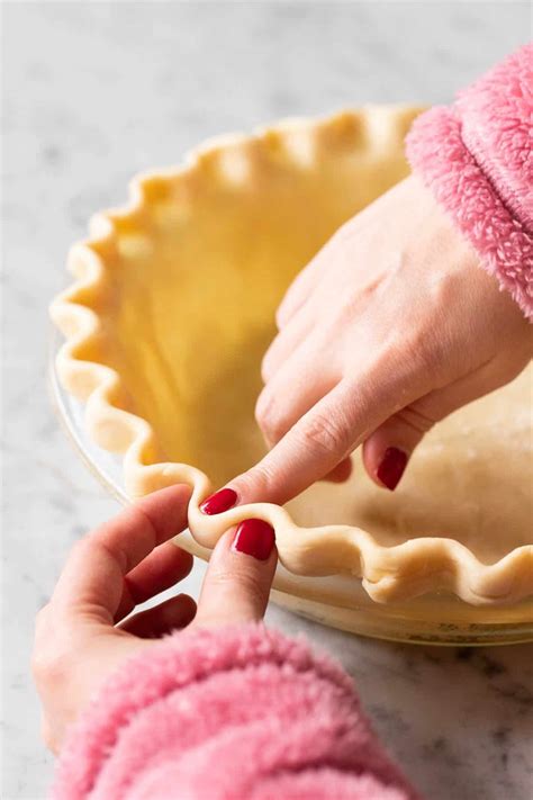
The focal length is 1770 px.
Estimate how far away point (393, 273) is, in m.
0.666
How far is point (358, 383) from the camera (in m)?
0.640
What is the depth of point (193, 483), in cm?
61.0
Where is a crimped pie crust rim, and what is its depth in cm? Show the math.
Location: (138, 433)
Opposite edges: (135, 180), (388, 599)
Size in the image = √((388 - 135)² + (599 - 180)²) = 489 px
Physical size ≈ 17.1 cm
Depth = focal length × physical size / size in the image = 1770 × 17.1 / 489 = 61.9 cm
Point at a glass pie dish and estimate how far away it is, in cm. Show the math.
Location: (205, 386)
Opposite edges: (133, 183), (484, 643)
Size in the image = √((484 - 133)² + (643 - 183)²) = 579 px
Physical size ≈ 23.9 cm
Depth = focal length × physical size / size in the image = 1770 × 23.9 / 579 = 73.1 cm
